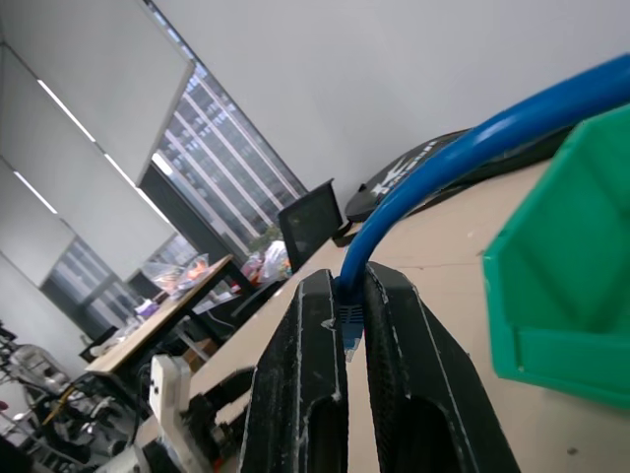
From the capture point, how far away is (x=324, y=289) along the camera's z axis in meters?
0.080

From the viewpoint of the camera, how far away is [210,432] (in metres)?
0.294

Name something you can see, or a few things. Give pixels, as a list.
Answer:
- cable (472, 148)

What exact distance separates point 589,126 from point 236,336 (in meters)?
0.521

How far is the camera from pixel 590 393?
151 mm

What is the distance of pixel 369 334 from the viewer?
0.079 meters

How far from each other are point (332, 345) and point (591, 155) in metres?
0.254

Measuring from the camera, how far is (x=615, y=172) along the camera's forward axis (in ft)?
0.797

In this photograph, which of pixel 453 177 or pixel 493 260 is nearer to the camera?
pixel 453 177

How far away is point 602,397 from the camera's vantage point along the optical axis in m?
0.148

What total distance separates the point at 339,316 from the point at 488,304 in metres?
0.150

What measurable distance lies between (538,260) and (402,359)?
0.596 feet

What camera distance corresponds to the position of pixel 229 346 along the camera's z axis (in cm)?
58.4

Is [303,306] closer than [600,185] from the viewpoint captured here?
Yes

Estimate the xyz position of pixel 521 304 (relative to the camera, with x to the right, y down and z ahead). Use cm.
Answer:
(10.7, 3.3, 19.4)

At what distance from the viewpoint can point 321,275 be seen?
8.6 centimetres

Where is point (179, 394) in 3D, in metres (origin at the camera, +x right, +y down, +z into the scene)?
(-0.094, 0.113, 0.278)

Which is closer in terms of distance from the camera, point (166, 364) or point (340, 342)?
point (340, 342)
